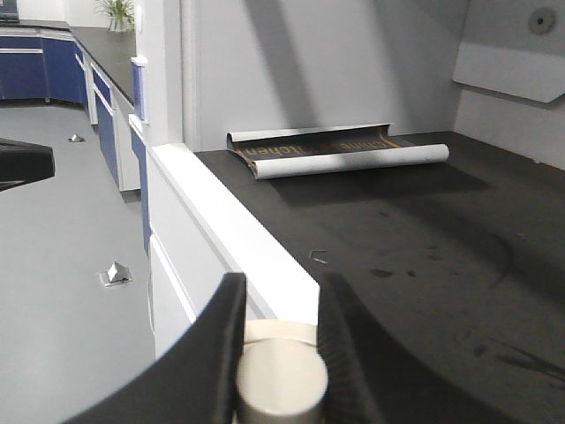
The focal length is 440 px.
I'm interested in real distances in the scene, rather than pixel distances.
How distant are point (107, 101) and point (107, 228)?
27.30 inches

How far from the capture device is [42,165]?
1.074 feet

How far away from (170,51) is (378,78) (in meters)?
0.480

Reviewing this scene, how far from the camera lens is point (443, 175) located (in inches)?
33.60

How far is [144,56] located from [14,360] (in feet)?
3.830

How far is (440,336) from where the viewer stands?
0.425 meters

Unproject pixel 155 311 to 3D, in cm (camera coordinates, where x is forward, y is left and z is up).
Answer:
(107.9, 32.4, -28.3)

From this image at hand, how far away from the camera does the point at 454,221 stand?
66.8 cm

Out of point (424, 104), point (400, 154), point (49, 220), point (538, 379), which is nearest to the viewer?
point (538, 379)

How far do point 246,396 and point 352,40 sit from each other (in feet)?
3.103

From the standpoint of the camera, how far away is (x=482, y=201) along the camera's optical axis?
0.747 m

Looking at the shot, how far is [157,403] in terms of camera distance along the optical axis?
0.220 ft

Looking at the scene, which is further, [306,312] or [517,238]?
[517,238]

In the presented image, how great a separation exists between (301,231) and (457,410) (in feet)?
1.731

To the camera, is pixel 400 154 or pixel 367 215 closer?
pixel 367 215

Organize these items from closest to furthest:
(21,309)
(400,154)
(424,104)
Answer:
(400,154), (424,104), (21,309)

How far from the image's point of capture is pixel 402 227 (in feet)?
2.074

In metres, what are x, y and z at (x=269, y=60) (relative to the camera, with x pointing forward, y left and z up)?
(0.868, 0.034, 0.272)

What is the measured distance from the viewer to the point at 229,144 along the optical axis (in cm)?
88.6

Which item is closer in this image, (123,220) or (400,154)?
(400,154)

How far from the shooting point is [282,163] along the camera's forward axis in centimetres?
75.4

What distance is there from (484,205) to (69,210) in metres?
2.219

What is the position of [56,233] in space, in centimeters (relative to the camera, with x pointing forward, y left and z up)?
(213.9, 112.6, -17.8)
